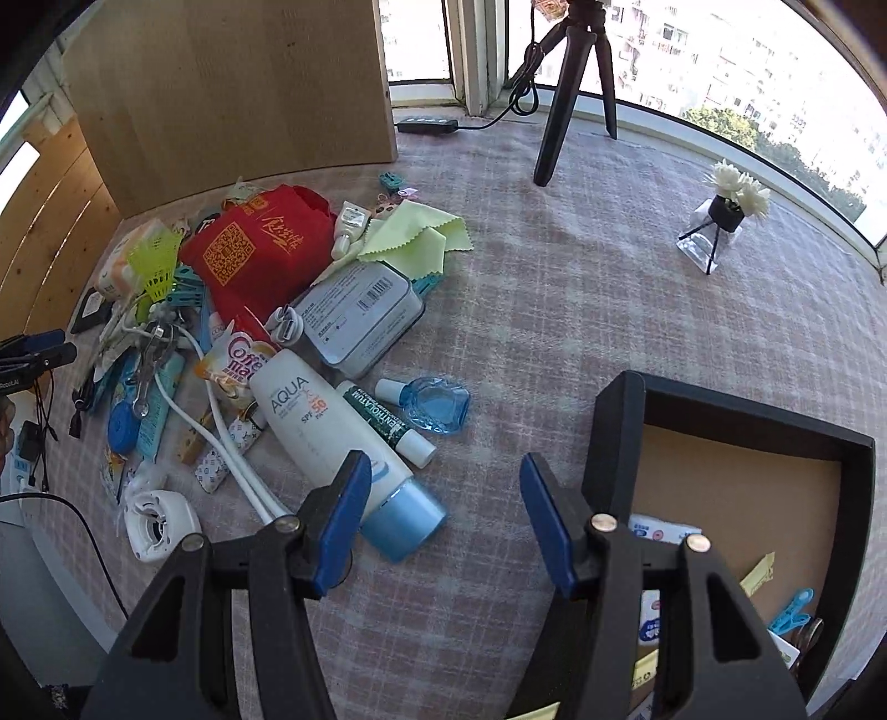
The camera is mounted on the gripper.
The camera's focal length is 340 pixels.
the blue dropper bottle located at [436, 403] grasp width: 3.0 centimetres
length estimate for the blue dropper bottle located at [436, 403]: 5.6 centimetres
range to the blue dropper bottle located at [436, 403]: 19.3 centimetres
